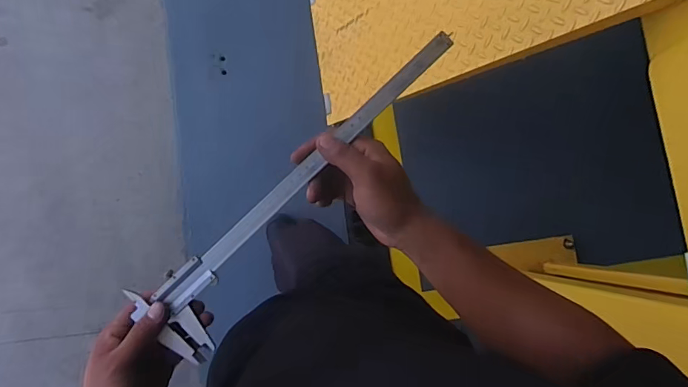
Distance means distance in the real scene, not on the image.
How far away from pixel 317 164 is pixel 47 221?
1.542m

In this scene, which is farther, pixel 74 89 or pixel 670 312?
pixel 74 89

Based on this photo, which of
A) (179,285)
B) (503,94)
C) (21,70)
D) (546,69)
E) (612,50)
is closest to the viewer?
(179,285)

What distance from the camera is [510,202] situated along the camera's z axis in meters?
1.181

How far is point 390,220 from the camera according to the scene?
41.5 cm

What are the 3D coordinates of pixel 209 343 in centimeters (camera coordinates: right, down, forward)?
(-13.2, 14.8, 43.6)

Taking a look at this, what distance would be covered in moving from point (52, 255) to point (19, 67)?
67.5 cm

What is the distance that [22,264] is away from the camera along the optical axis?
1521 mm

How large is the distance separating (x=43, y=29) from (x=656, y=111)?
5.996 feet

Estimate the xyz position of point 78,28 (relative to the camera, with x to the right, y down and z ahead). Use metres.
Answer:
(-0.929, -0.576, 1.550)

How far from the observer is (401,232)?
1.374 feet

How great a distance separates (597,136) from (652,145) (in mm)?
126

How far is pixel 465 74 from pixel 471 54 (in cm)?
4.2

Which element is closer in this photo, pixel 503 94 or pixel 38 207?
pixel 503 94

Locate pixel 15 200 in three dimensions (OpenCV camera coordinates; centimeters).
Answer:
(-116.4, 2.5, 157.1)

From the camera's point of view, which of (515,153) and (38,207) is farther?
(38,207)

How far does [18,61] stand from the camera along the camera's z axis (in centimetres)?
156.4

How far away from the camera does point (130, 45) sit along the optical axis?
5.150ft

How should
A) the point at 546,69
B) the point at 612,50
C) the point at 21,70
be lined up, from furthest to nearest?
the point at 21,70 > the point at 546,69 > the point at 612,50

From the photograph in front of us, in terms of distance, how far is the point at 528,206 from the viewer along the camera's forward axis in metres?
1.136

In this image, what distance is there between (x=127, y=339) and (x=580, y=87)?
965 millimetres

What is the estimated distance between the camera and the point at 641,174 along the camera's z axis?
2.778 feet

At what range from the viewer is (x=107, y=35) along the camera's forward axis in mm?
1568
